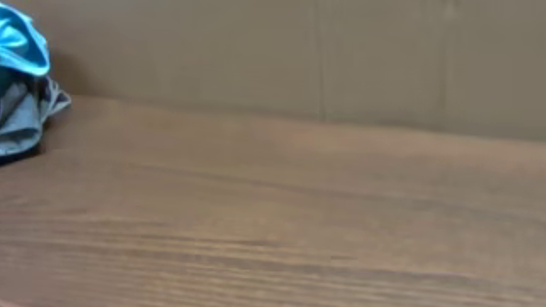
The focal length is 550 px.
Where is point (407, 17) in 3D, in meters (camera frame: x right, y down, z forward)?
(0.150, -0.150, 0.591)

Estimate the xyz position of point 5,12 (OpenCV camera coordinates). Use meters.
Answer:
(-0.289, -0.155, 0.645)

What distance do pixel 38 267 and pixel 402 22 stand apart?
1.390ft

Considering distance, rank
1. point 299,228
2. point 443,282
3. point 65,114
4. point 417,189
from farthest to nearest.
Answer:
point 65,114, point 417,189, point 299,228, point 443,282

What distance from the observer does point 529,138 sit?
1.940 ft

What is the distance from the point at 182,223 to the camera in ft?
1.621

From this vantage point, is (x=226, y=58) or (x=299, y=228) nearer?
(x=299, y=228)

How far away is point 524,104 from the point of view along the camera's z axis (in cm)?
57.8

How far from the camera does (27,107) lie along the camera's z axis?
650mm

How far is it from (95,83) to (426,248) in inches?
22.16

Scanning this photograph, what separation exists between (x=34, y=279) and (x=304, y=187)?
235 mm

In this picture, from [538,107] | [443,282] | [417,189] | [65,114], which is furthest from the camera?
[65,114]

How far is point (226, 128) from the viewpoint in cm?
68.4

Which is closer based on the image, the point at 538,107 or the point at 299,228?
the point at 299,228

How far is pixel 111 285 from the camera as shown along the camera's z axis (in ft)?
1.397

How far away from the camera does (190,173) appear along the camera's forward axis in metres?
0.578

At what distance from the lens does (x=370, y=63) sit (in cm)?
63.3

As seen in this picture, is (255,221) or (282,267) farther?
(255,221)

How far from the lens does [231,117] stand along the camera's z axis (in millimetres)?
712

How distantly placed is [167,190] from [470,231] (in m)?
0.288

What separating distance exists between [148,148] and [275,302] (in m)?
0.311

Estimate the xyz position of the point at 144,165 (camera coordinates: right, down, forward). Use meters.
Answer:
(-0.132, 0.012, 0.608)

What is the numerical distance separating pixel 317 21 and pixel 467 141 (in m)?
0.220
